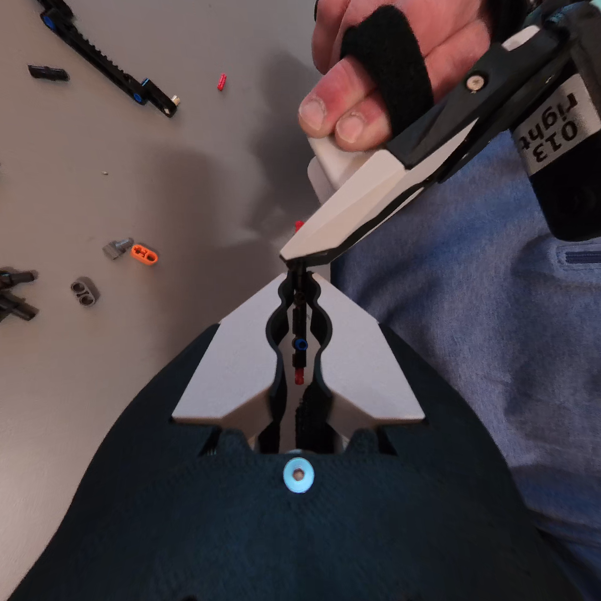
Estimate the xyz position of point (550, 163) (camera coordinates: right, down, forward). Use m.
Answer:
(0.138, -0.076, 0.140)

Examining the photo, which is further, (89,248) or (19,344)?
(89,248)

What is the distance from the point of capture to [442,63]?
111mm

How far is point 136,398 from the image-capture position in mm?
68

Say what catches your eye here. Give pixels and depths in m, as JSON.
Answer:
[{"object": "blue pin", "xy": [301, 344], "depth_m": 0.135}, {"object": "red pin", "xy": [298, 377], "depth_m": 0.133}, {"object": "long black toothed rack assembly", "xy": [107, 65], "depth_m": 0.159}, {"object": "orange connector", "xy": [144, 254], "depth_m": 0.165}, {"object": "thin black beam assembly", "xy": [299, 320], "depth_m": 0.138}, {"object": "grey table", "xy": [195, 162], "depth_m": 0.198}]

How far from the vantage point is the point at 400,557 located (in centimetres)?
4.0

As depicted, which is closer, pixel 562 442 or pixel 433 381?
pixel 433 381

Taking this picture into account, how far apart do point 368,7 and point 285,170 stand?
0.160m

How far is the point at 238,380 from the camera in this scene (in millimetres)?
73

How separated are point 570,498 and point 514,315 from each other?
146 mm

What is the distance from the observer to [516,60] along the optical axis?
9.5 cm

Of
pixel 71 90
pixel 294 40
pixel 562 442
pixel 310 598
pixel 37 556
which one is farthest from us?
pixel 294 40

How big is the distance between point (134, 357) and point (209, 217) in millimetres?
115

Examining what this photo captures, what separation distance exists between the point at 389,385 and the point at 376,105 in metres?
0.115

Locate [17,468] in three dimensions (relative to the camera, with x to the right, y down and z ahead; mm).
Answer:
(-140, 83, 125)

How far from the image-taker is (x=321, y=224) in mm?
116

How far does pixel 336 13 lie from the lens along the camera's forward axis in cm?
12.2

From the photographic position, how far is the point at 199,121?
20.4cm
